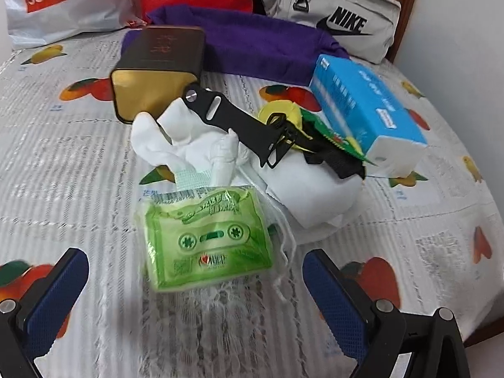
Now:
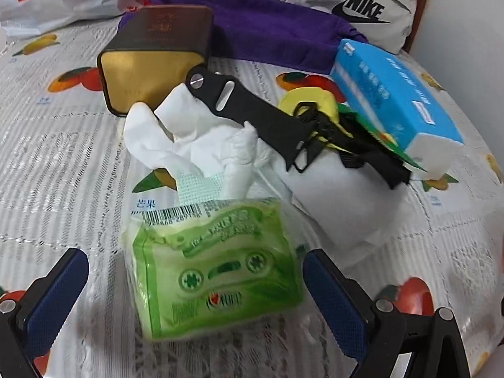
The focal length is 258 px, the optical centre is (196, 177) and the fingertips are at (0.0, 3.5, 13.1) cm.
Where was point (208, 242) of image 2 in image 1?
[200, 215]
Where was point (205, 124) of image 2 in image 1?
[197, 131]
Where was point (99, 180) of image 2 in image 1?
[111, 175]
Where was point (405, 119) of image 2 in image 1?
[368, 125]
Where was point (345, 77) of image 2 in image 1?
[321, 88]
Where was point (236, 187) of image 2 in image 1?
[222, 180]
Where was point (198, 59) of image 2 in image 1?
[193, 77]
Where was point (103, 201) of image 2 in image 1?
[115, 191]
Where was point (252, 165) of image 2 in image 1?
[234, 163]
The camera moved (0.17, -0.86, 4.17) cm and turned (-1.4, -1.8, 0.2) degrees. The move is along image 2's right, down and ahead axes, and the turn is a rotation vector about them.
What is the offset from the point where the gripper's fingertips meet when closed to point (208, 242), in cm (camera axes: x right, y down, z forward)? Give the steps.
Same point in image 1: (200, 215)
Lens distortion: small
With the camera's turn undone = (200, 215) rotated by (1.4, 1.8, -0.2) degrees = (208, 209)
Shift in y = 209 - 242 = -33 px
Pixels from centre = 209 - 177 = 32 px
Depth = (focal length × move down - pixels from centre × move ahead) / shift = (258 × (-0.86) - 32 × 4.17) / (-33) = (-221.88 - 133.44) / (-33) = -355.32 / (-33) = 10.8 cm
Right of the camera = (x - centre x) × depth / focal length = (208 - 196) × 10.8 / 258 = 0.5 cm
Down from the camera = (y - centre y) × depth / focal length = (242 - 177) × 10.8 / 258 = 2.7 cm
Offset = (right, down, depth) - fingertips = (0.5, 2.7, 10.8) - (0.0, 3.5, 13.1) = (0.5, -0.8, -2.3) cm
Between the fingers? maybe
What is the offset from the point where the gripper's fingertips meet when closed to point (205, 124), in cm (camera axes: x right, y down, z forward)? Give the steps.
Same point in image 1: (197, 131)
Lens distortion: small
With the camera's turn undone = (197, 131) rotated by (1.4, 1.8, -0.2) degrees = (205, 124)
Shift in x = 205 - 205 = 0 px, too small to triangulate
Estimated depth ≈ 16.6 cm
Right of the camera = (x - centre x) × depth / focal length = (205 - 196) × 16.6 / 258 = 0.6 cm
Down from the camera = (y - centre y) × depth / focal length = (124 - 177) × 16.6 / 258 = -3.4 cm
Offset = (right, down, depth) - fingertips = (0.6, -3.4, 16.6) - (0.0, 3.5, 13.1) = (0.6, -6.9, 3.5) cm
Between the fingers? no
